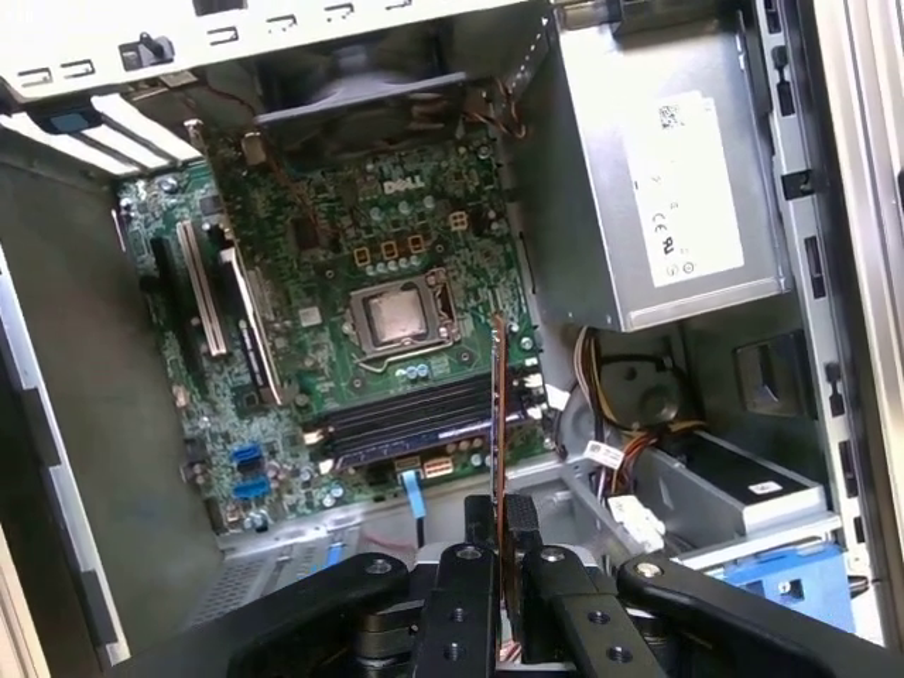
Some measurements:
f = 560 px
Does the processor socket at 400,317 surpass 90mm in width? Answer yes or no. No.
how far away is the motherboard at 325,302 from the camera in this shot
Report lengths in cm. 37.2
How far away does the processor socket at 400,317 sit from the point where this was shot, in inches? 14.6
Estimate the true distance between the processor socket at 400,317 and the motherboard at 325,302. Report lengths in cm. 5.1
